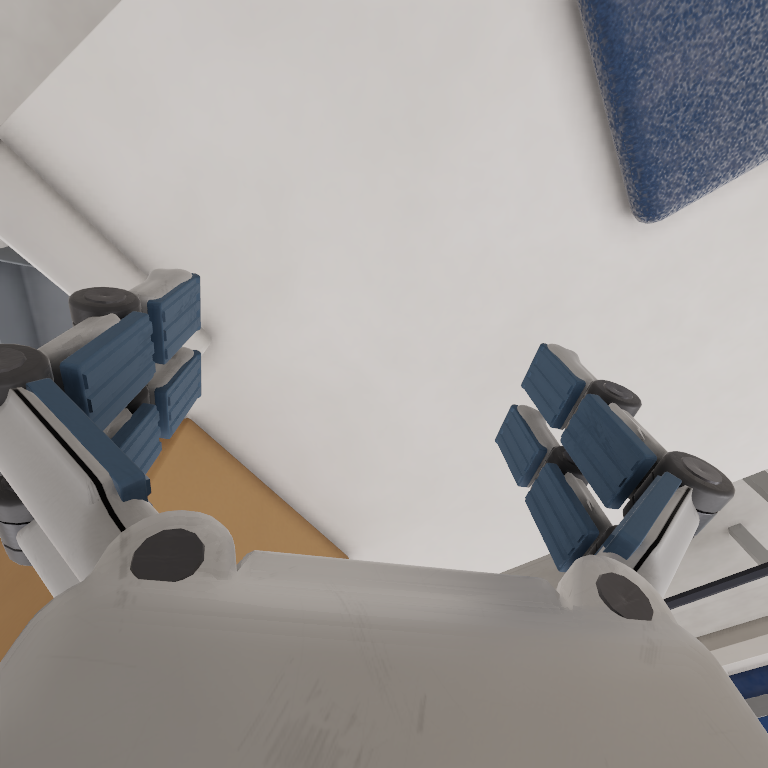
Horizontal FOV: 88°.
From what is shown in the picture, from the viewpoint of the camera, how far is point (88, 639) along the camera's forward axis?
37mm

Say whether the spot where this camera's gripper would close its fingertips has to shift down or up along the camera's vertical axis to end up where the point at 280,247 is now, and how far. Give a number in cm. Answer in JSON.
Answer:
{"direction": "up", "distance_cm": 18.6}

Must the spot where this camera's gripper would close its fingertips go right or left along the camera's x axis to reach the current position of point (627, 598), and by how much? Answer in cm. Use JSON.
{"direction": "right", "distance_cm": 4.1}

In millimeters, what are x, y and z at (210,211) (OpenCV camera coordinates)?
(-231, -230, 528)

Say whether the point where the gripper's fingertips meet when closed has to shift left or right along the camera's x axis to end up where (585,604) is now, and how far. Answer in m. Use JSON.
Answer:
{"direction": "right", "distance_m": 0.034}

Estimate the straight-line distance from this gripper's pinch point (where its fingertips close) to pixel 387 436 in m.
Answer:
0.61

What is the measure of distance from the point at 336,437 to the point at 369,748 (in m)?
0.71

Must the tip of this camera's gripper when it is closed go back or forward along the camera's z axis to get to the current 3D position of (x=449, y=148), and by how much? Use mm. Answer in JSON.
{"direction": "forward", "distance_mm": 355}

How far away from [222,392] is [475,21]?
61.1 centimetres

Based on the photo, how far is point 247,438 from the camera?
73.2 centimetres

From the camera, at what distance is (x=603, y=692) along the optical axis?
4.4cm

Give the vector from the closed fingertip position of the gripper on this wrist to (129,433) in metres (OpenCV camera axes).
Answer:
(-0.059, 0.018, -0.048)

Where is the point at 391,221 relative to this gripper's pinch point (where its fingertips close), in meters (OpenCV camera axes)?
(0.016, -0.218, 0.397)

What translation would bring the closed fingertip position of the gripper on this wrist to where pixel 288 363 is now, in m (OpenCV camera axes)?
(-0.152, -0.028, 0.505)

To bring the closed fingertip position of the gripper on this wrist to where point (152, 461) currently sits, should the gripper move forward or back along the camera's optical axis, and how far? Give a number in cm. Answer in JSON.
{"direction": "back", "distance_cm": 3.3}

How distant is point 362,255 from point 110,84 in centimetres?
34.3

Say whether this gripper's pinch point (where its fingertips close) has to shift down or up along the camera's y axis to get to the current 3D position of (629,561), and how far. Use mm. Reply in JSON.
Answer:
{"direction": "down", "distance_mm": 37}

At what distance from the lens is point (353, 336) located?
63.4 centimetres

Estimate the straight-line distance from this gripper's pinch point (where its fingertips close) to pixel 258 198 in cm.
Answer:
47.2

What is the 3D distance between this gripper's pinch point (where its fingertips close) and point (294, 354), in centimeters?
51.8
